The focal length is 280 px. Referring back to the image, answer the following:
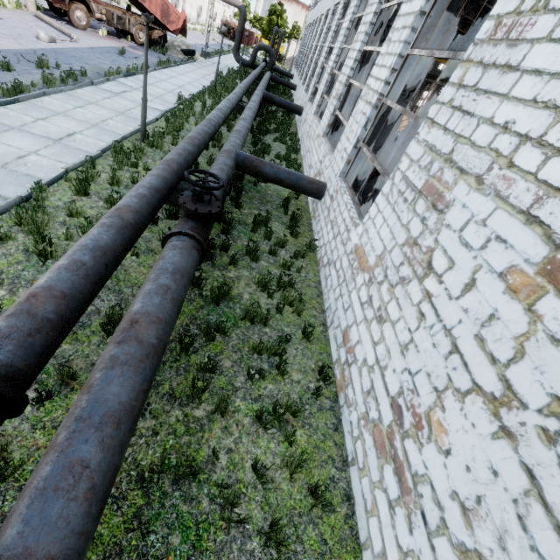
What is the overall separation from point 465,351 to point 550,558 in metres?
1.46

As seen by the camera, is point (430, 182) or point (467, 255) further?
point (430, 182)

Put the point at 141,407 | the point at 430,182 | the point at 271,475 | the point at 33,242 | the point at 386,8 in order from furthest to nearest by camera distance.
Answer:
the point at 386,8 → the point at 33,242 → the point at 430,182 → the point at 271,475 → the point at 141,407

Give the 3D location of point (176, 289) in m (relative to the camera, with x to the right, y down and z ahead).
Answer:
(-1.37, 0.12, 3.70)

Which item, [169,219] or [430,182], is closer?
[430,182]

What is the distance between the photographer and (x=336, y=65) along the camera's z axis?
1351 cm

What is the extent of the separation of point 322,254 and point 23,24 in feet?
69.1

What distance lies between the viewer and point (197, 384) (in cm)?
385

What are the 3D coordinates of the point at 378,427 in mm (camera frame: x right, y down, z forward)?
(1290, 1931, 3668)

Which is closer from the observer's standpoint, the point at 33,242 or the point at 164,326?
the point at 164,326

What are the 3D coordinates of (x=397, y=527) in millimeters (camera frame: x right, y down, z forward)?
(1250, 2626, 2975)

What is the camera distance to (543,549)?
185 cm

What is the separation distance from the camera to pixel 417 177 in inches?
171

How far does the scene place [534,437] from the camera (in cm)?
206

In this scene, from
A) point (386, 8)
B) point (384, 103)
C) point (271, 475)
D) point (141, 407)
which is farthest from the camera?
point (386, 8)

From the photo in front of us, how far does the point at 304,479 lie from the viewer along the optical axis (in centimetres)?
372

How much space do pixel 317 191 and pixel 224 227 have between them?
11.4 feet

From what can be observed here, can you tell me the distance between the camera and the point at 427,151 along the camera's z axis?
14.0 ft

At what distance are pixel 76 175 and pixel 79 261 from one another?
168 inches

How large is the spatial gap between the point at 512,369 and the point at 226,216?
22.9ft

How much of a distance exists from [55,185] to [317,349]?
267 inches

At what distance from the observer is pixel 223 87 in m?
20.0

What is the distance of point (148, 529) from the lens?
288 centimetres
